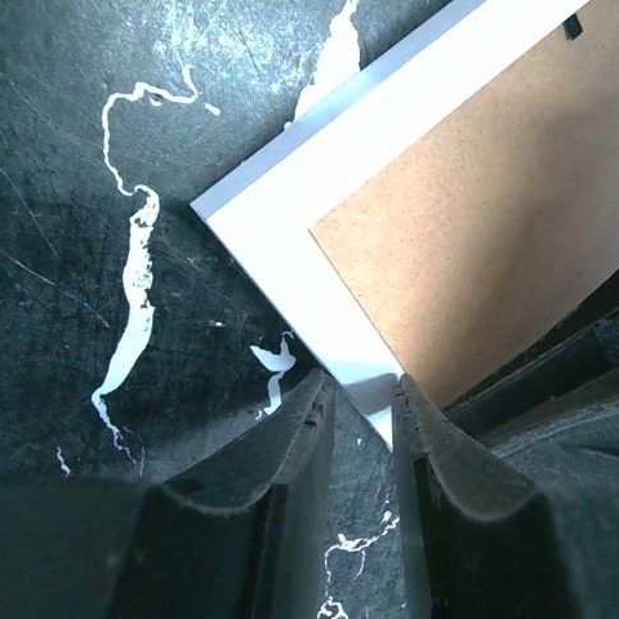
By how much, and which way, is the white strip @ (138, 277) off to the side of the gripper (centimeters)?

4.8 centimetres left

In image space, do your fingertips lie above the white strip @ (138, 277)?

no

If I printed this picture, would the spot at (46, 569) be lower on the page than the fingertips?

yes

